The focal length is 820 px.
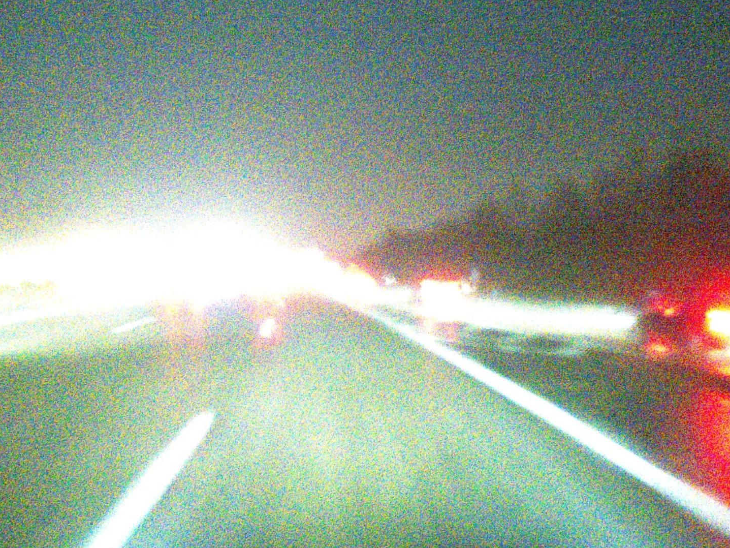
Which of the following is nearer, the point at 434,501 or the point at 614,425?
the point at 434,501

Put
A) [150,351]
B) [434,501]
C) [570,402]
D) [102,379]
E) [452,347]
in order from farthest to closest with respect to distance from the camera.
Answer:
[452,347] → [150,351] → [102,379] → [570,402] → [434,501]

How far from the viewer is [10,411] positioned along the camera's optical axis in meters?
8.99

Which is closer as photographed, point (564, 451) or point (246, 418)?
point (564, 451)

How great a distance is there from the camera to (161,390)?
10.6 metres

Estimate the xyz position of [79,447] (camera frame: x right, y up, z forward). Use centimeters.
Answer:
(-254, -147, 726)

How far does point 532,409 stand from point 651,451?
272 centimetres

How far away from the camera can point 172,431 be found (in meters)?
7.95

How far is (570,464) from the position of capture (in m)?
6.79

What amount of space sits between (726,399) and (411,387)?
158 inches

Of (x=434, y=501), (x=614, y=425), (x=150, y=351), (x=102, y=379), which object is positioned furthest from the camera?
(x=150, y=351)

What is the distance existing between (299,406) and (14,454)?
3.46 metres

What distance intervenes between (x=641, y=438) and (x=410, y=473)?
7.68ft

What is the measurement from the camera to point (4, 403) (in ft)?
31.3

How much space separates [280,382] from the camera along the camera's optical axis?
1146 centimetres

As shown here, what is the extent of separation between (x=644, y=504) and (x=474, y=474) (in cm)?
128

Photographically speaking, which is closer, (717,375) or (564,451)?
(564,451)

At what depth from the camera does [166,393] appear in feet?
34.8

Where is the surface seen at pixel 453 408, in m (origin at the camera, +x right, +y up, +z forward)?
(1.03, -1.49, 9.56)

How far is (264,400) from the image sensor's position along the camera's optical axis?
979 cm

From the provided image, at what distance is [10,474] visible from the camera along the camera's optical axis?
20.4 feet

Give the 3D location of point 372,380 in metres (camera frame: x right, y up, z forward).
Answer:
(0.11, -1.47, 11.90)

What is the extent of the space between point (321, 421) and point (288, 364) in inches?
207
